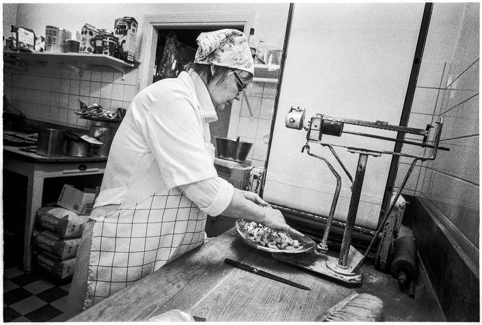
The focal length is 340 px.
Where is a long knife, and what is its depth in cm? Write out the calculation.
Position in the image: (263, 273)
Edge pixels: (224, 259), (310, 289)
Apparent span = √((310 − 224)² + (289 − 259)²) = 91 px
Actual span ≈ 30.3 cm
Distance from the camera = focal length × actual span / apparent span = 340 × 30.3 / 91 = 113.2 cm
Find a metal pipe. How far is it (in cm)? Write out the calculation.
Position in the image: (353, 210)
Edge pixels: (342, 266), (363, 154)
Apparent span = √((363 − 342)² + (266 − 154)²) = 114 px
Actual span ≈ 38.2 cm
Distance from the camera = focal length × actual span / apparent span = 340 × 38.2 / 114 = 113.9 cm
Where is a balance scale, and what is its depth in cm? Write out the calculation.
Position in the image: (336, 128)
Edge pixels: (325, 276), (369, 122)
Apparent span = √((369 − 325)² + (276 − 122)²) = 160 px
Actual span ≈ 55.1 cm
Distance from the camera = focal length × actual span / apparent span = 340 × 55.1 / 160 = 117.1 cm
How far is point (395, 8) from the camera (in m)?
1.381
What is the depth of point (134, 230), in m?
1.180
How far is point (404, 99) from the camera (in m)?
1.377
